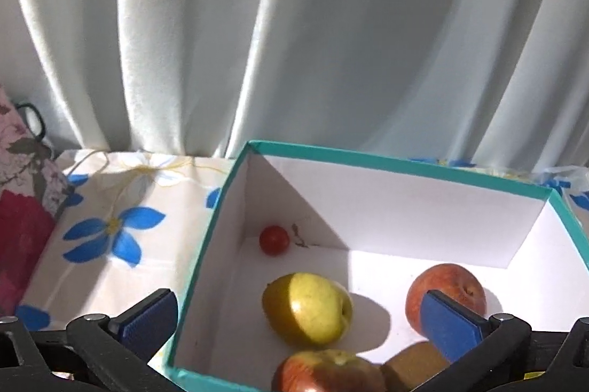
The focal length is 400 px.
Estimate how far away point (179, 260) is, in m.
0.351
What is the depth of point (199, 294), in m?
0.225
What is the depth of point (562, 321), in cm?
27.6
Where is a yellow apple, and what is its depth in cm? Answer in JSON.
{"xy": [308, 314], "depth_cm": 26.2}
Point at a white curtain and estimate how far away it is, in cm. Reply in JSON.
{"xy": [297, 5], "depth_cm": 36.8}
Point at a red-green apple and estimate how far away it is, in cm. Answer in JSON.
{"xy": [329, 376], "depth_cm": 21.1}
